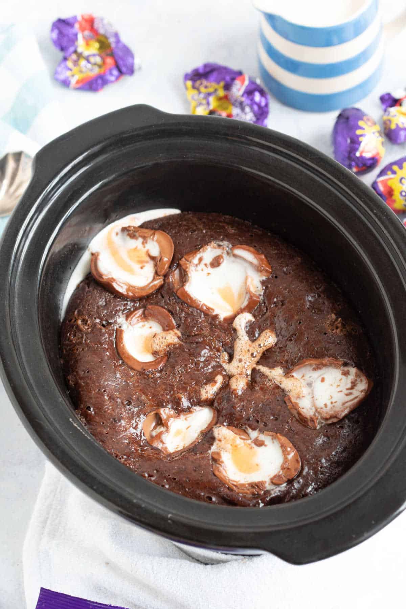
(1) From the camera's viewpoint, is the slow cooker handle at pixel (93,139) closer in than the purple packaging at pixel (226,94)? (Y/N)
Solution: Y.
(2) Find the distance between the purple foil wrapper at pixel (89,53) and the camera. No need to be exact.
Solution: Around 72 cm.
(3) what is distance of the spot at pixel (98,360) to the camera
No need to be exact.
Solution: Around 54 cm.
